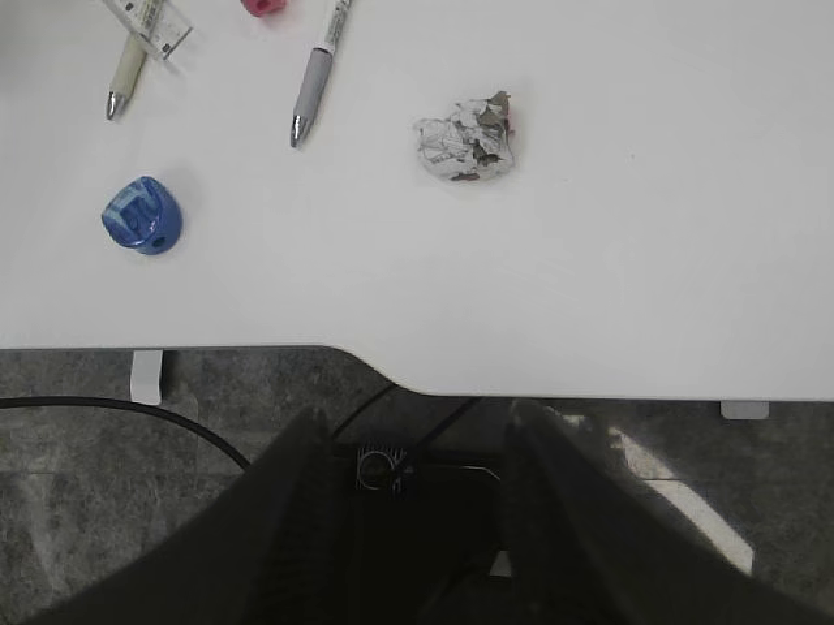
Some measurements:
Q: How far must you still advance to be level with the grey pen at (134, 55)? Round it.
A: Estimated 32 cm.
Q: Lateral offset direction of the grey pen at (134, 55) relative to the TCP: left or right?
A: The answer is left.
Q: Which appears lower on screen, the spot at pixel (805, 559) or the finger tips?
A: The spot at pixel (805, 559) is lower in the photo.
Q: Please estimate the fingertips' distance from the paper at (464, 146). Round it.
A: It's 20 cm.
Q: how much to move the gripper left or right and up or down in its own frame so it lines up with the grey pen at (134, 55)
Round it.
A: Go 16 cm left and 4 cm up.
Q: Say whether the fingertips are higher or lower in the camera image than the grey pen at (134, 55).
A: In the camera image, the fingertips appear lower than the grey pen at (134, 55).
